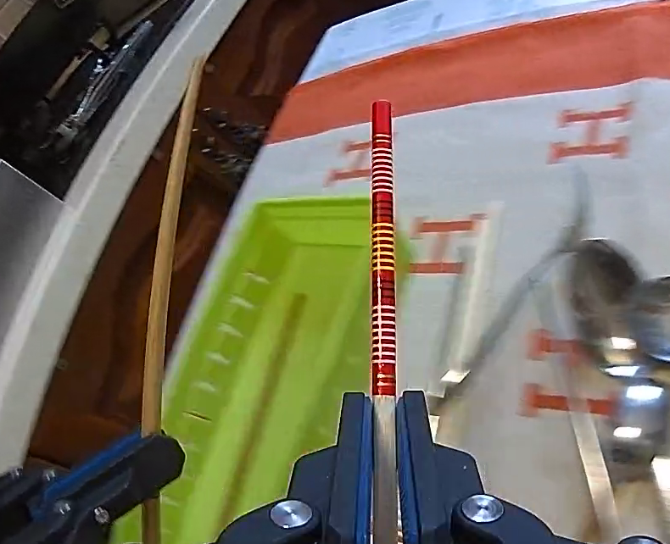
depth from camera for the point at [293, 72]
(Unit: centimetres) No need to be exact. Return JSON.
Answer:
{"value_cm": 70}
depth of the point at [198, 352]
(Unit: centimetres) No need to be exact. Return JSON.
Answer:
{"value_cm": 33}
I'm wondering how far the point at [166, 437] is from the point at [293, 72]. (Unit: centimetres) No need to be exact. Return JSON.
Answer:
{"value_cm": 63}
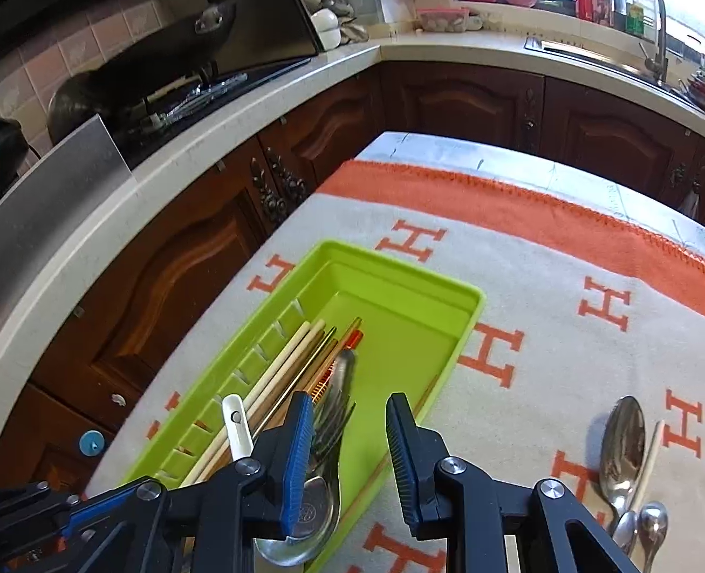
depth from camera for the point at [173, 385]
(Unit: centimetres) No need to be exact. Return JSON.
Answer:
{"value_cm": 22}
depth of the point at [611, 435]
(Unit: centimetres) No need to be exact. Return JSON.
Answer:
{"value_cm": 13}
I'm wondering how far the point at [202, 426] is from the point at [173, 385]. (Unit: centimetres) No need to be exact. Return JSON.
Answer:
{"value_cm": 7}
